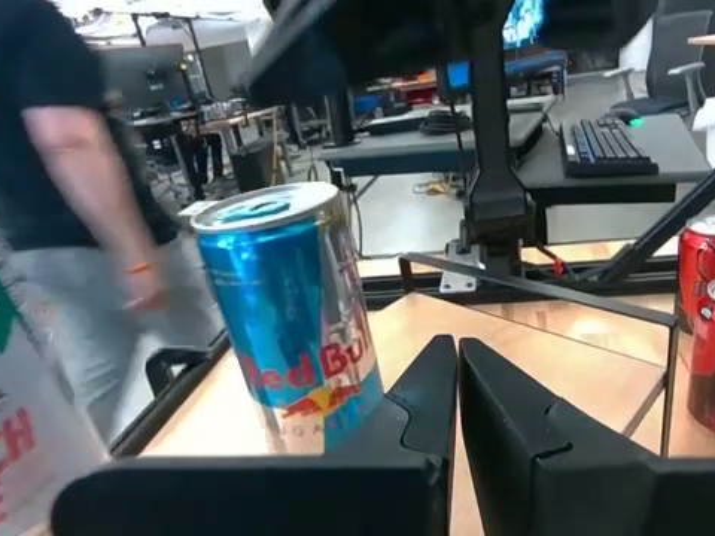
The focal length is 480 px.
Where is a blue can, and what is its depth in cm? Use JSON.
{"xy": [291, 331], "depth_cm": 16.6}
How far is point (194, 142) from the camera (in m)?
3.98
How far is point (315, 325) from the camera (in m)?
0.17
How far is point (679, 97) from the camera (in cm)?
343.3
